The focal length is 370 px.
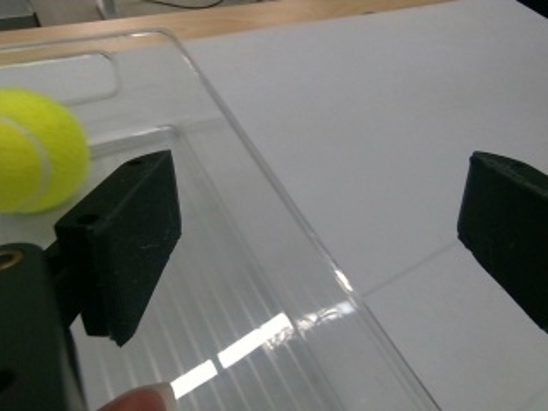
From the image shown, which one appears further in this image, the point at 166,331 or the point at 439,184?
the point at 439,184

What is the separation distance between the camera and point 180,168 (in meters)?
0.259

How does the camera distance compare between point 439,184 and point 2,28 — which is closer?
point 439,184

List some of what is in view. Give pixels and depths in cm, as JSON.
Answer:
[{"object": "tennis ball", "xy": [9, 153], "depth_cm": 17.8}]

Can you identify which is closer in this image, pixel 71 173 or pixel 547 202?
pixel 547 202

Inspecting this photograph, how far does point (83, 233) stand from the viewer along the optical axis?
0.230ft

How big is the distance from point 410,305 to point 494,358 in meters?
0.052

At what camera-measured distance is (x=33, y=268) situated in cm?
6.6

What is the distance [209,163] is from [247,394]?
153mm

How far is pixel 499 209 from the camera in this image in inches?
3.42

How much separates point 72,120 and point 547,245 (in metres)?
0.214

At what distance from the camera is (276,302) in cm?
20.4

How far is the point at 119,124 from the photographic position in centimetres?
28.0

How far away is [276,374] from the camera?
0.591 ft

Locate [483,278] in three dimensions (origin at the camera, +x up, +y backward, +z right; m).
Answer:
(-0.047, -0.232, 0.136)

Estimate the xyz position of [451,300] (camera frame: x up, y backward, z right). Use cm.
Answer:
(-5.8, -21.9, 10.8)

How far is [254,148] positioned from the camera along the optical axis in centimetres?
28.1

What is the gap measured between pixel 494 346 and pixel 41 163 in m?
0.260
